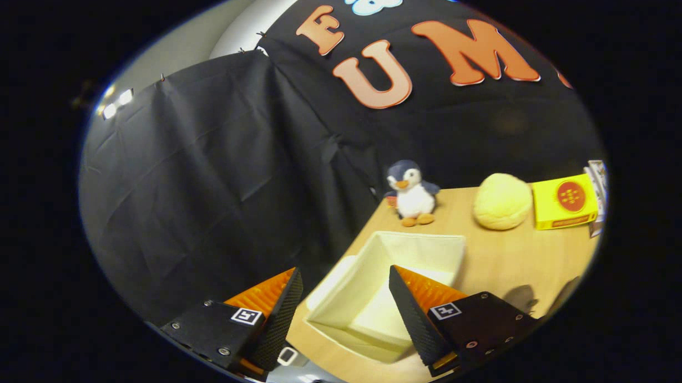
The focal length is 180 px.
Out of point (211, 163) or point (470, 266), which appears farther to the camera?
point (211, 163)

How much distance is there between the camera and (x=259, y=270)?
2.330 ft

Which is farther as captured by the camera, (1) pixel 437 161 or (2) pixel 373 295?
(1) pixel 437 161

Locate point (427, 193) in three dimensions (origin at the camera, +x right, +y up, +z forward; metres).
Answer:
(0.272, -0.005, 0.527)

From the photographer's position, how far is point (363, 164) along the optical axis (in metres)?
1.006

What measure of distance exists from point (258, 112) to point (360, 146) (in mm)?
607

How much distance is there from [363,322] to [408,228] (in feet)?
1.242

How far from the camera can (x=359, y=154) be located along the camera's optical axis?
3.241ft

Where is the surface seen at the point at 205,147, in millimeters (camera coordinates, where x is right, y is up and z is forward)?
(-640, 242, 664)

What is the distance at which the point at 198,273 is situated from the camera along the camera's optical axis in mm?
534

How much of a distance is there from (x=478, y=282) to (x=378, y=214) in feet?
1.673

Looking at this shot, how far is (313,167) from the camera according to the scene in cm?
96.5

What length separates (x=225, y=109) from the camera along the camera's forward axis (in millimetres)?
729

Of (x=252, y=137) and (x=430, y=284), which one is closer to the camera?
(x=430, y=284)

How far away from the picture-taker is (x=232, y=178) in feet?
2.384

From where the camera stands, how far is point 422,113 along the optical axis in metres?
0.587

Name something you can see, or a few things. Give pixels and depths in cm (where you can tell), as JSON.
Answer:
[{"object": "cream storage box", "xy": [426, 250], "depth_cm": 32.8}, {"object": "yellow carton", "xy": [564, 200]}, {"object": "pale yellow round plush", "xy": [503, 202]}, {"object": "wooden table", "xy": [504, 261]}, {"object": "plush penguin", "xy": [412, 193], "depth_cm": 54.1}]

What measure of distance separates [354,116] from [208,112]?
777mm
